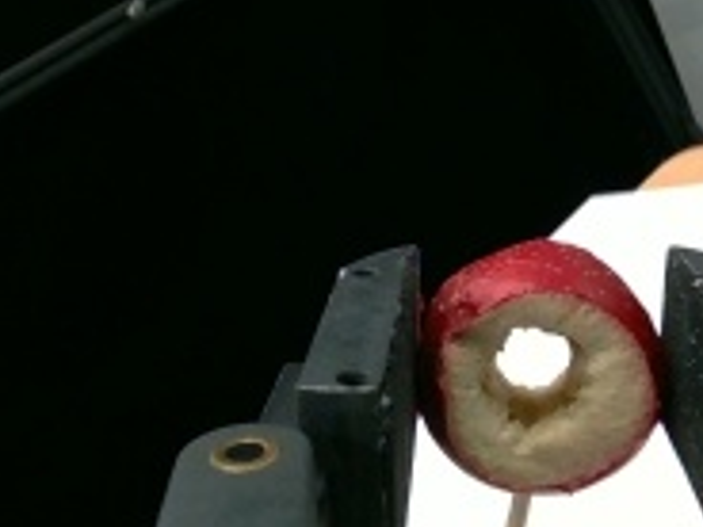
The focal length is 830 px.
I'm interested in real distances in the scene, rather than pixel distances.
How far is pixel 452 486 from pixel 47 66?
3.134 ft

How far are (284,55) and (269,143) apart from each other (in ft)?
0.449

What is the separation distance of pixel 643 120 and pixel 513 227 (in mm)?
322

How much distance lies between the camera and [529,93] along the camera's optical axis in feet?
4.741

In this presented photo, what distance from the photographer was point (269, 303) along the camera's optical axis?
4.253 ft

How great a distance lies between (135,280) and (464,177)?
0.552 metres

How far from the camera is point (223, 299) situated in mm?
1272

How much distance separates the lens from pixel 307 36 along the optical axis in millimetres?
1305

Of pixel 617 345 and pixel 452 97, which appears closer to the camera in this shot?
pixel 617 345

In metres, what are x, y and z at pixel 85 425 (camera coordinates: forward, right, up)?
(1.213, -0.360, -0.225)

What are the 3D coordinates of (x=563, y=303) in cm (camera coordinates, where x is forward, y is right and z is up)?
(9.1, 2.4, -0.5)

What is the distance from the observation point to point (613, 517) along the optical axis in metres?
0.323

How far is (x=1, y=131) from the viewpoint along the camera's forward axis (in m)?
1.168

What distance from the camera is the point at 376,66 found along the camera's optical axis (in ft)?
4.408

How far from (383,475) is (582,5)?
147.6 centimetres

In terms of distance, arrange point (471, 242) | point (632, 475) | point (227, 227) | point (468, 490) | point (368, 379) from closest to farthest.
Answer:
point (368, 379) → point (632, 475) → point (468, 490) → point (227, 227) → point (471, 242)

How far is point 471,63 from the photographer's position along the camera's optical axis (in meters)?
1.403

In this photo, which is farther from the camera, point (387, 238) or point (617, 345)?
point (387, 238)

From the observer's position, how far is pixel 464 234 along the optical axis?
1.412 m

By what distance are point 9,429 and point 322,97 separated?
25.40 inches

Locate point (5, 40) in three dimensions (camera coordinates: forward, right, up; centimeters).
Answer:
(116.4, -44.7, 29.4)

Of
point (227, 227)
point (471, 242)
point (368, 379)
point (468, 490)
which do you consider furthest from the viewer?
point (471, 242)
